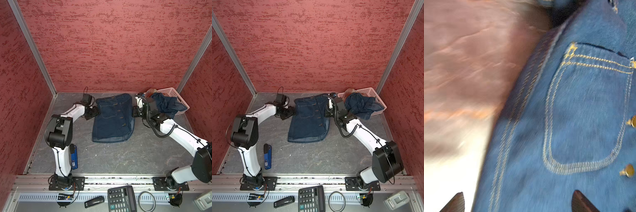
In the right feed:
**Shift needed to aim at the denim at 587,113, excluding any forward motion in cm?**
Correction is 7.3 centimeters right and 2.8 centimeters up.

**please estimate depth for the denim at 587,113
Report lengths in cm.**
The denim at 587,113 sits about 14.3 centimeters away.

